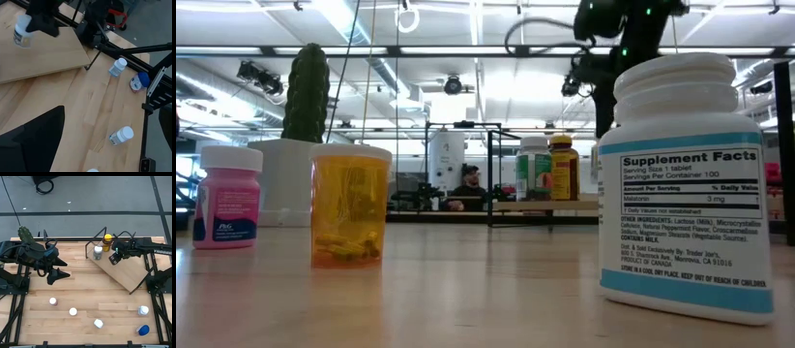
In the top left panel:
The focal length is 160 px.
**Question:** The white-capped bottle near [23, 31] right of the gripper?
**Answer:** No

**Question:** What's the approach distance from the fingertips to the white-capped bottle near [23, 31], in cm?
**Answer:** ~34.6 cm

